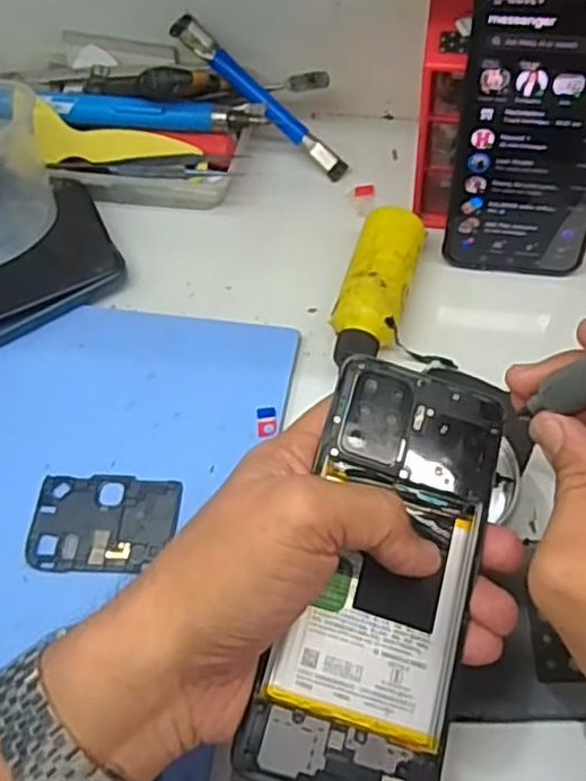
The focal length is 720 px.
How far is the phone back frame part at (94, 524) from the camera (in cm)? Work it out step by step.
Edges: (30, 523), (176, 525)
Actual span parallel to the image plane ≈ 6.9 cm
Span in the image = √((176 − 30)² + (525 − 523)²) = 146 px
Distance from the camera = focal length × actual span ÷ span in the image = 720 × 6.9 ÷ 146 = 34.0 cm
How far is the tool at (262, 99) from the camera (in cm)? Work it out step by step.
Edges: (177, 21), (341, 178)
Actual span parallel to the image plane ≈ 14.6 cm
Span in the image = √((341 − 177)² + (178 − 21)²) = 227 px
Distance from the camera = focal length × actual span ÷ span in the image = 720 × 14.6 ÷ 227 = 46.3 cm
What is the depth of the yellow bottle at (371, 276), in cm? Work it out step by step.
Edges: (386, 205), (338, 367)
Actual span parallel to the image plane ≈ 9.5 cm
Span in the image = √((386 − 338)² + (367 − 205)²) = 169 px
Distance from the camera = focal length × actual span ÷ span in the image = 720 × 9.5 ÷ 169 = 40.5 cm
